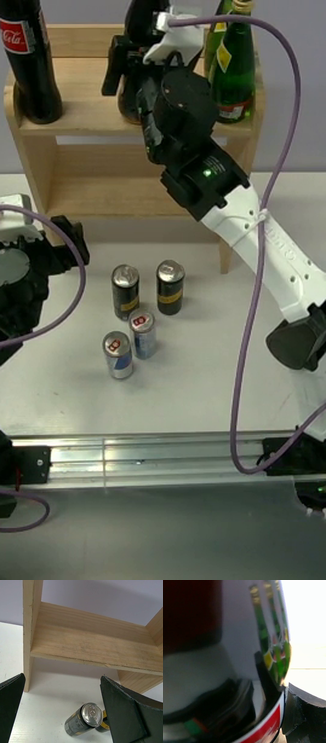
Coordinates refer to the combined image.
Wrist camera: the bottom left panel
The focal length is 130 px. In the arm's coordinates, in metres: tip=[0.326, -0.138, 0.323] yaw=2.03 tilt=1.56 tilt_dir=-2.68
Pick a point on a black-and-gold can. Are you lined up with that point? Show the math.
Black-and-gold can: pixel (85, 720)
Going straight down, the gripper lands at: (35, 732)
Gap right in the picture ≈ 0.096 m
Gap up in the picture ≈ 0.005 m
Picture right, in the arm's axes = (cos(yaw), sin(yaw)) = (cos(2.03), sin(2.03)) = (-0.443, 0.896)
Picture up, in the arm's axes = (-sin(yaw), cos(yaw)) = (-0.896, -0.443)
Move = gap right × picture right + gap up × picture up = 0.096 × (-0.443, 0.896) + 0.005 × (-0.896, -0.443) = (-0.047, 0.084) m
Goal = tip + move = (0.326, -0.138) + (-0.047, 0.084) = (0.279, -0.054) m
Distance to move = √((-0.047)² + 0.084²) = 0.096 m
Lined up (within 0.02 m)? 0.096 ≥ 0.02, so no
